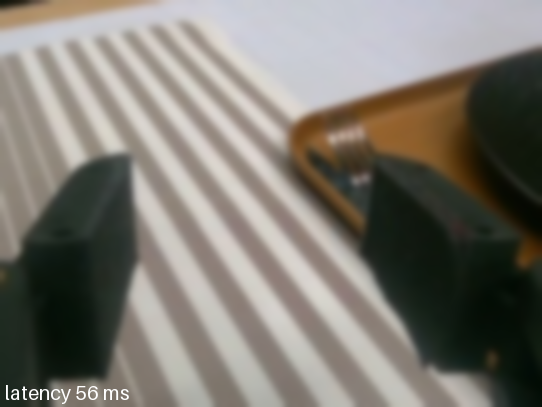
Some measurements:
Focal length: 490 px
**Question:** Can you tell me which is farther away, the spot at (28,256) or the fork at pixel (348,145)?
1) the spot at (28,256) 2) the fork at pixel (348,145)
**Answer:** 2)

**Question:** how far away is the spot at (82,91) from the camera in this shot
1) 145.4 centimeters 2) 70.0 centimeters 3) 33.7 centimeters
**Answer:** 3)

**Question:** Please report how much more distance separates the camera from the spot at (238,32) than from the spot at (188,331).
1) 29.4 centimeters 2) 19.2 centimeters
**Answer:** 2)

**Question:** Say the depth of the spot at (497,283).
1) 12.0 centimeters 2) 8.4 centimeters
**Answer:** 2)

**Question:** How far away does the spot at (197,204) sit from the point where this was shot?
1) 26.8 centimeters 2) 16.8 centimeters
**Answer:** 1)

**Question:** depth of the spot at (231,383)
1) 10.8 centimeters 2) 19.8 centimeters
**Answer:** 2)

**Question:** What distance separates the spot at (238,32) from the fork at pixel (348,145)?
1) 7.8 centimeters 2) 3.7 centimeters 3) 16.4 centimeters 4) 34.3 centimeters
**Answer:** 3)

